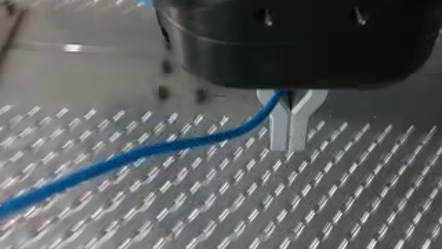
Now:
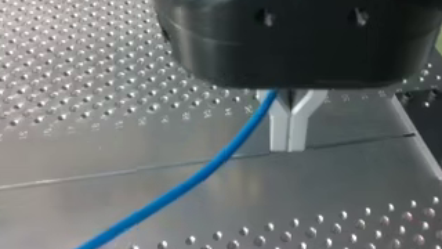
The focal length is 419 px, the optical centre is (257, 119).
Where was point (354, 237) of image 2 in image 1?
out of view
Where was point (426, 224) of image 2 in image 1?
out of view
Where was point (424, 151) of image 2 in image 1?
out of view
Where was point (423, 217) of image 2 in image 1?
out of view
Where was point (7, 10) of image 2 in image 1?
out of view
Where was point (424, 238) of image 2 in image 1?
out of view
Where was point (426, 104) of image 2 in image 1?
out of view
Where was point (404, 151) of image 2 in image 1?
out of view
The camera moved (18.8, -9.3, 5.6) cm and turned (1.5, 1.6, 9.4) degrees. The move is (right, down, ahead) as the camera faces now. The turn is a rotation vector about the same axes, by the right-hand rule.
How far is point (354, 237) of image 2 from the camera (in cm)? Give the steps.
Match in image 1: out of view, so can't triangulate
Depth by eye ≈ 31.9 cm
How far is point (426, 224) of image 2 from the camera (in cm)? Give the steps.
Match in image 1: out of view, so can't triangulate
Depth by eye ≈ 33.1 cm
